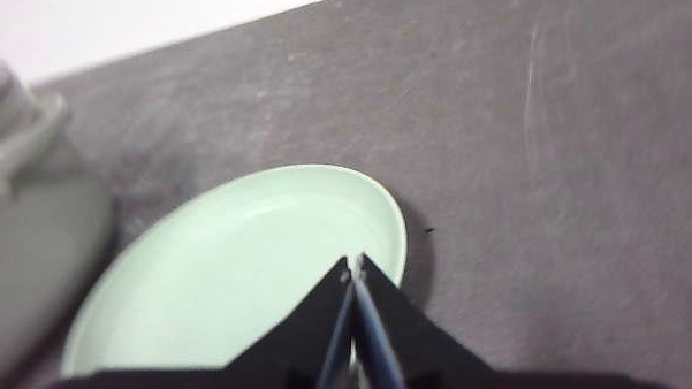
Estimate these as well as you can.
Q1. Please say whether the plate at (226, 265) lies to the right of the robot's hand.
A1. No.

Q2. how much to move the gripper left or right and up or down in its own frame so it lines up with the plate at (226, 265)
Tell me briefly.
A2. Shift 8.3 centimetres left and 10.7 centimetres down.

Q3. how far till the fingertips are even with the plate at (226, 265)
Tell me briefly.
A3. Still 17.5 centimetres.

